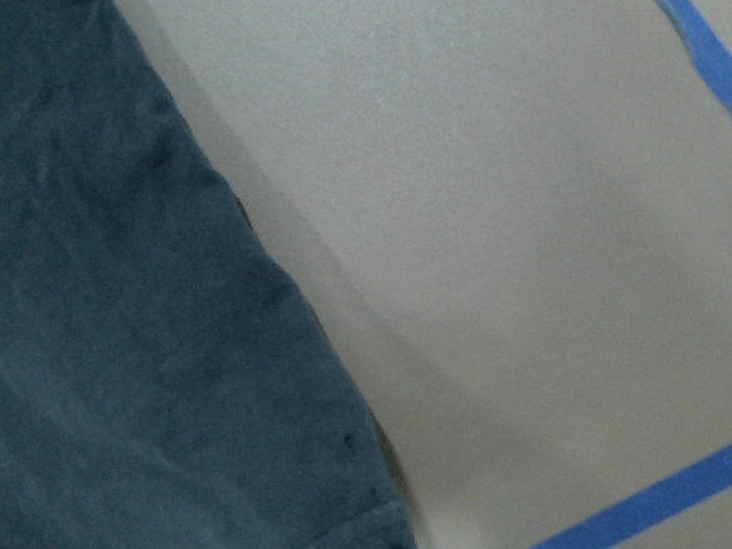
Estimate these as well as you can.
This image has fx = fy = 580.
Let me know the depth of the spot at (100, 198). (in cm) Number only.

20.3

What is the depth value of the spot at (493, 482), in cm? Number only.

17.6

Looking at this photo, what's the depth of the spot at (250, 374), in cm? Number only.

18.0

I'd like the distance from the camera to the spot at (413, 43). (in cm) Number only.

18.8

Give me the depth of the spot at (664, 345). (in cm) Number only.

16.8

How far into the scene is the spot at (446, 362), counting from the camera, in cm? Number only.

18.0

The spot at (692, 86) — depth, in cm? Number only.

17.0

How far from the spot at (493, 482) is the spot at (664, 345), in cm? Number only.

6.4

